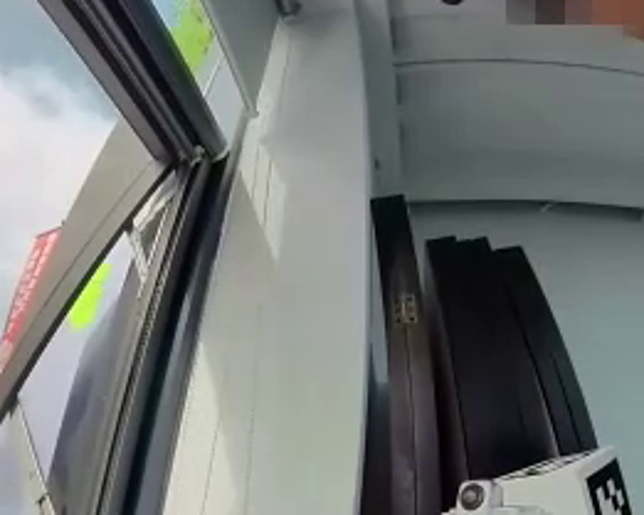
Q1. Who's closer to the camera, pixel [420, 341] or pixel [176, 203]?
A1. pixel [420, 341]

Q2. How far would I have to move to get from pixel [344, 269] to pixel [240, 346] in a straight line? [meters] A rough figure will do.
A2. 0.18

Q3. What's the length of the vector from pixel [299, 151] to pixel [420, 341]? [meters] A rough figure will do.
A3. 0.43

Q4. Determine whether pixel [351, 43] is located at a distance greater than 2.5 metres from the camera. Write 1 for yes and 0 for no.
A4. 0

Q5. Could you estimate how far pixel [435, 393] is from the camera? [meters] A rough figure will do.
A5. 0.48

